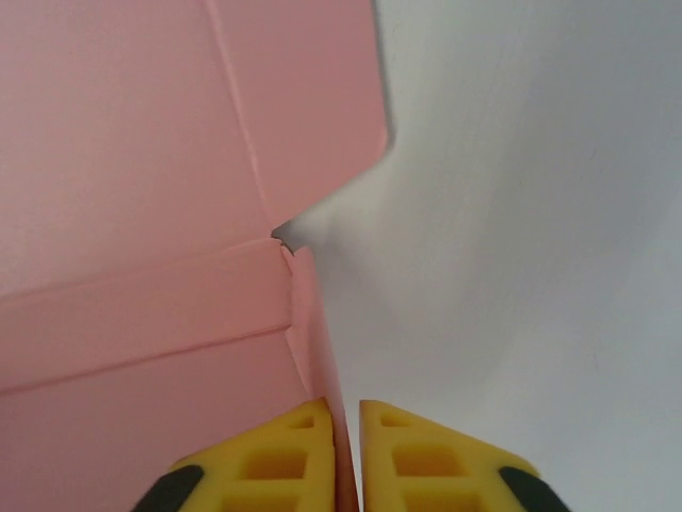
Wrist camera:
(1) Tell me the distance from the camera to the spot at (179, 288).
[1] 236 mm [2] 121 mm
Solution: [2] 121 mm
(2) camera to the spot at (438, 390) longer than camera to the spot at (7, 212)?
[1] Yes [2] No
Solution: [1] Yes
(3) Any idea how far the spot at (179, 288) is from the spot at (541, 194)?
[1] 29 mm [2] 114 mm [3] 58 mm [4] 15 mm
Solution: [2] 114 mm
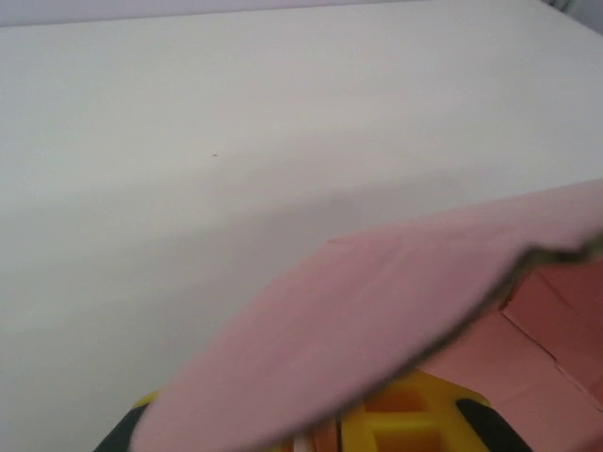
(4) Tell me the distance from the camera to the spot at (53, 250).
[1] 109 mm [2] 206 mm [3] 57 mm [4] 30 mm
Solution: [2] 206 mm
(5) camera to the spot at (163, 355) longer than camera to the spot at (433, 111)?
[1] Yes [2] No
Solution: [2] No
(6) Any idea how far the spot at (433, 111) is from the spot at (474, 331)?
[1] 151 mm [2] 217 mm
Solution: [2] 217 mm
